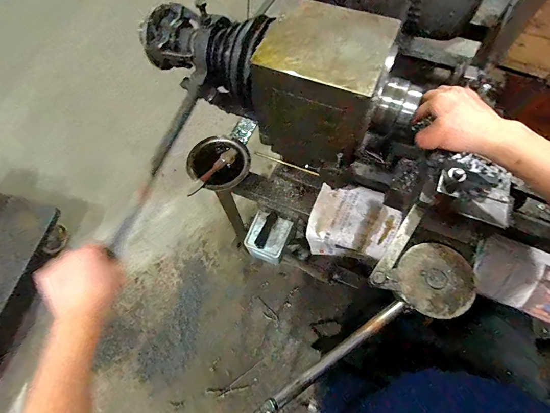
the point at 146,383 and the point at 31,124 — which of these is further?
the point at 31,124

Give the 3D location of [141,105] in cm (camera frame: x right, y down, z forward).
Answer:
(-82.3, -62.4, 179.6)

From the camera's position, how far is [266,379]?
1134 mm

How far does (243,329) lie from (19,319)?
0.977 metres

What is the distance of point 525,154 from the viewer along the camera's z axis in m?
0.325

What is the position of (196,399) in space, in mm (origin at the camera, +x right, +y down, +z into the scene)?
(-301, 738, 1117)

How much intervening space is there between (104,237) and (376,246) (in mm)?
1462

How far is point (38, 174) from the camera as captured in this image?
1442 mm

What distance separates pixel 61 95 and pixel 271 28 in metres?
1.495

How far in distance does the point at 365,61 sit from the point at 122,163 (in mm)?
1606

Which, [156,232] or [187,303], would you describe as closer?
[187,303]

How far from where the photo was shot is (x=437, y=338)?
53.3cm

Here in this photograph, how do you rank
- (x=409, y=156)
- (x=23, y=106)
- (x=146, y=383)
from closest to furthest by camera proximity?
(x=409, y=156), (x=146, y=383), (x=23, y=106)

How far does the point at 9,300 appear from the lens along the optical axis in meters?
1.264

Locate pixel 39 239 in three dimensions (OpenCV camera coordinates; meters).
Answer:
(-1.099, 0.156, 1.363)

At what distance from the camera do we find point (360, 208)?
0.604 m

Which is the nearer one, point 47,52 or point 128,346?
point 128,346

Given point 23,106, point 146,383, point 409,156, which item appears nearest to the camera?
point 409,156

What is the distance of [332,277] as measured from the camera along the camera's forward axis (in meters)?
1.047

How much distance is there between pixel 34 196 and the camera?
56.71 inches

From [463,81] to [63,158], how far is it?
171.5 cm

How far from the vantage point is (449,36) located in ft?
2.065

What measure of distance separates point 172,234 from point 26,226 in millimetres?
718
